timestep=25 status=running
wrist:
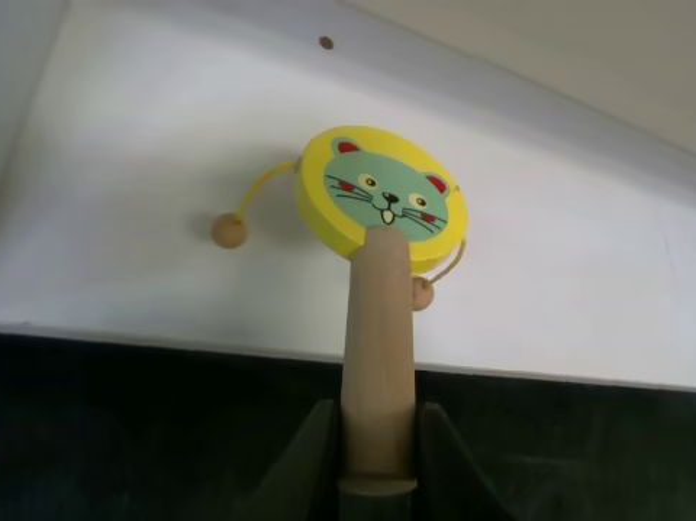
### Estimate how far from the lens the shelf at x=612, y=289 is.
~0.283 meters

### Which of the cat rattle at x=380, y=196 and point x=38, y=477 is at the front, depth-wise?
The cat rattle at x=380, y=196

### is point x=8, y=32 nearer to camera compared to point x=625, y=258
Yep

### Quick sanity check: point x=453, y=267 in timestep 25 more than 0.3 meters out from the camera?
Nope

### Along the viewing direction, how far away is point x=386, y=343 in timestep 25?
~0.101 meters

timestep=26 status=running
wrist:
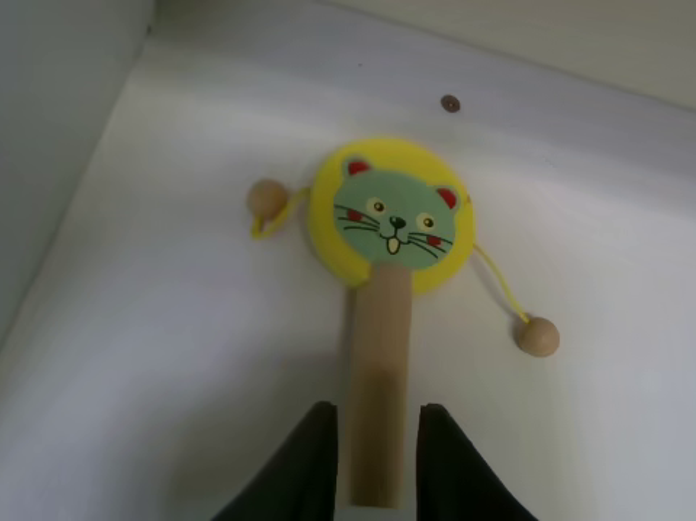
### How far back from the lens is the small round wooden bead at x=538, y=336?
~0.158 meters

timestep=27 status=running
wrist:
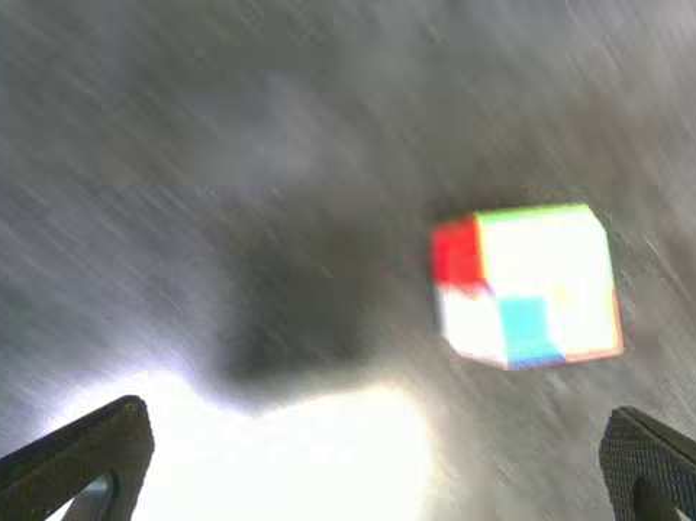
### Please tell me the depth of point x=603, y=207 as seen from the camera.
~0.238 meters

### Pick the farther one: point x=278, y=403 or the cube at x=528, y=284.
Point x=278, y=403

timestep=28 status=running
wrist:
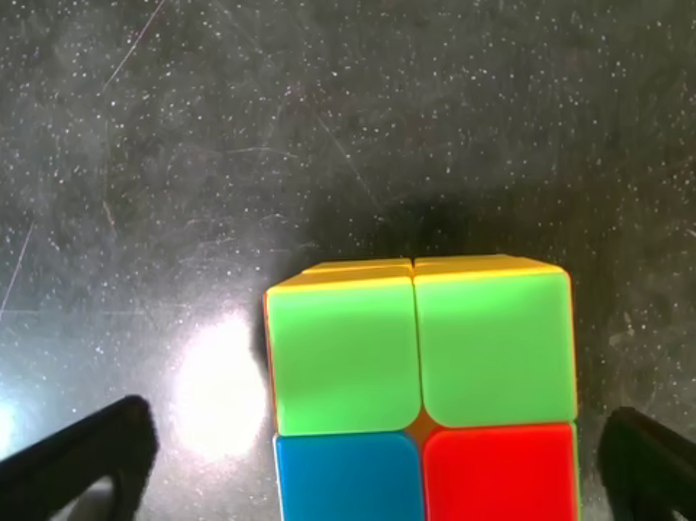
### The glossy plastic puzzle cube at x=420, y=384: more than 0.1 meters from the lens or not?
Nope

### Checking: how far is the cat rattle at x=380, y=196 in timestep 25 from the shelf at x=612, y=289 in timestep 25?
~0.211 meters

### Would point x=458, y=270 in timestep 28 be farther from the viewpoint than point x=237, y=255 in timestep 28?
Nope

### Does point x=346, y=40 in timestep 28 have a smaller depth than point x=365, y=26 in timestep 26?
Yep

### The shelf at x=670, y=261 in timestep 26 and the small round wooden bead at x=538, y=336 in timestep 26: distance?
~0.081 meters

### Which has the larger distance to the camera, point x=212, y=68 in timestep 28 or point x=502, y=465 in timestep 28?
Point x=212, y=68 in timestep 28

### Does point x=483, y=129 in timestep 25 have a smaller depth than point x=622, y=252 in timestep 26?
Nope

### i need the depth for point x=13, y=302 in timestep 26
~0.125 meters

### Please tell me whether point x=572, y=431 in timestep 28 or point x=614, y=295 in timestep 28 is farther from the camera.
Point x=614, y=295 in timestep 28

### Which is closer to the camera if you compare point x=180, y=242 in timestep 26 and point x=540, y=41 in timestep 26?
Point x=180, y=242 in timestep 26

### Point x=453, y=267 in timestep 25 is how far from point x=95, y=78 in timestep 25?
~0.177 meters

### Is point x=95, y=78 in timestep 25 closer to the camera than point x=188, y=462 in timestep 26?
Nope

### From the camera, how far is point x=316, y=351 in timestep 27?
~0.210 meters

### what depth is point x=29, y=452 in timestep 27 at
~0.074 meters

